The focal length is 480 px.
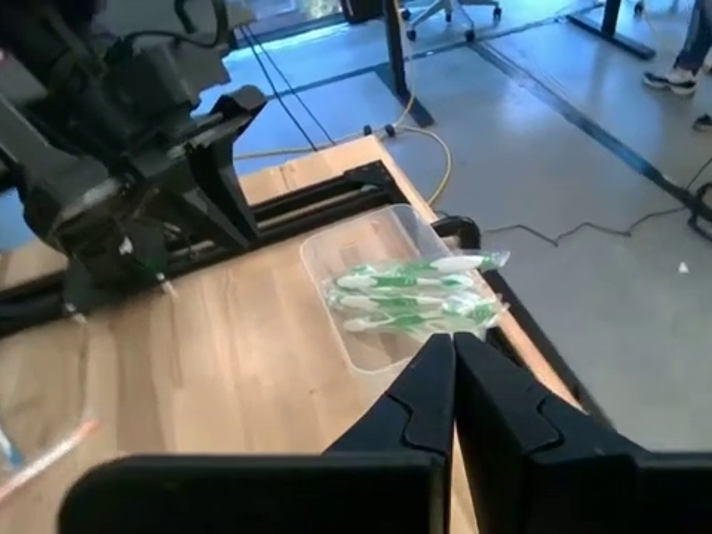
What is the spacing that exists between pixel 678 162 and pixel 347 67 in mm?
1990

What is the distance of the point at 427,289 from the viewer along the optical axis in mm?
469

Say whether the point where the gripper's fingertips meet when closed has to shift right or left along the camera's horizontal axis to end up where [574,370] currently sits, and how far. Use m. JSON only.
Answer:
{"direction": "right", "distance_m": 0.622}

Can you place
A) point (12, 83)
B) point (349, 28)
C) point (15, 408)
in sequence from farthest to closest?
1. point (349, 28)
2. point (15, 408)
3. point (12, 83)

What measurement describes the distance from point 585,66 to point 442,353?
3.039 m

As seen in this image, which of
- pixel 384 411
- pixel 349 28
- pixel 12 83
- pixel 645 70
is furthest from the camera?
pixel 349 28

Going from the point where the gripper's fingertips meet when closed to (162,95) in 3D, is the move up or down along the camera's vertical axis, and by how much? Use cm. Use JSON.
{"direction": "up", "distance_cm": 12.1}

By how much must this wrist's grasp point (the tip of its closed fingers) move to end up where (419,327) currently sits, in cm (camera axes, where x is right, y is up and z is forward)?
(4.0, -4.1, 36.2)

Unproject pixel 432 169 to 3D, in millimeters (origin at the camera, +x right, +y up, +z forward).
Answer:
(353, 444, 2161)

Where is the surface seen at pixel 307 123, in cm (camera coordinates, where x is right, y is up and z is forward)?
(-25.2, 77.6, 263.7)

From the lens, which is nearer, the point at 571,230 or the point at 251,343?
the point at 251,343

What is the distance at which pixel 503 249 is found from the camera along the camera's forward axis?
1.730 meters

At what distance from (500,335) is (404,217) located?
8.54 inches

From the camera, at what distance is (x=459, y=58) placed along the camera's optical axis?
289.6 cm

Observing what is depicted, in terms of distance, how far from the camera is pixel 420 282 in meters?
0.482

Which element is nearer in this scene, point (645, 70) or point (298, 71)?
point (645, 70)

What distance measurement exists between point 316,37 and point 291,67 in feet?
1.545

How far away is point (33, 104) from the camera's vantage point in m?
0.321

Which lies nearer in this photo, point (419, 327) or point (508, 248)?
point (419, 327)

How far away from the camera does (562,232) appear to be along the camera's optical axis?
1.732 m

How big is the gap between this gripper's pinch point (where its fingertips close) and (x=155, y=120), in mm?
276

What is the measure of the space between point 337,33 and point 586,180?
2.300 meters

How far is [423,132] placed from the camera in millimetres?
2388

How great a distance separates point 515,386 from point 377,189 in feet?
2.026

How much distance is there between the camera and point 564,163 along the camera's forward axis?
79.22 inches

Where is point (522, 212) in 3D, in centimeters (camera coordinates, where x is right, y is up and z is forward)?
(67.0, 21.7, 185.2)

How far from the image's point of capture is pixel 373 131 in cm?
246.0
